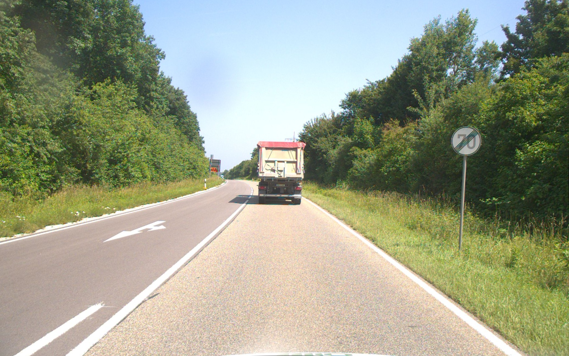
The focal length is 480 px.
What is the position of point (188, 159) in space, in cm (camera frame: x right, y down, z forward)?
(-1437, -210, 6860)

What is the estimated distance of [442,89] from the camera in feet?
140

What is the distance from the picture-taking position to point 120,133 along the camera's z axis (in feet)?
116

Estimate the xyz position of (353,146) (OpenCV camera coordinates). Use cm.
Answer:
(600, -251, 4440)

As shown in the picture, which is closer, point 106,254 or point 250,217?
point 106,254

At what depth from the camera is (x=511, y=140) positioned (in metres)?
15.1

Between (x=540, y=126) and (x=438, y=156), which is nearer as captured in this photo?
(x=540, y=126)

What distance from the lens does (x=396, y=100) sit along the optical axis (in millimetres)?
47574

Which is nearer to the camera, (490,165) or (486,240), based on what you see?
(486,240)

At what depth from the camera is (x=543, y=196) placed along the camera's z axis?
481 inches

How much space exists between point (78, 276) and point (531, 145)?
43.3 feet

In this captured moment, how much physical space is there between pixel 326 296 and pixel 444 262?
361cm

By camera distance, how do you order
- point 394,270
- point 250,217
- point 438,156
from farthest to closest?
point 438,156, point 250,217, point 394,270

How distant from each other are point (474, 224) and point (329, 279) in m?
8.11

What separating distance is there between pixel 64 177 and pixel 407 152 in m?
18.8

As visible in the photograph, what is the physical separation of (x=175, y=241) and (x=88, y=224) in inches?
180

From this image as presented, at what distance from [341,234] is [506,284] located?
22.7ft

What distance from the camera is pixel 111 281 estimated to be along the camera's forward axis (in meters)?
6.82

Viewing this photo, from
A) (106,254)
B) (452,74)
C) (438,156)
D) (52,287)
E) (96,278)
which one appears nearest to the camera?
(52,287)

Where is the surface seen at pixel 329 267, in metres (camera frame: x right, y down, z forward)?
(0.69, 1.52, 8.25)

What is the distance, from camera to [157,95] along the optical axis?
75640 mm

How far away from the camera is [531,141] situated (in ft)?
47.5

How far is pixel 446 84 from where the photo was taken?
4401cm
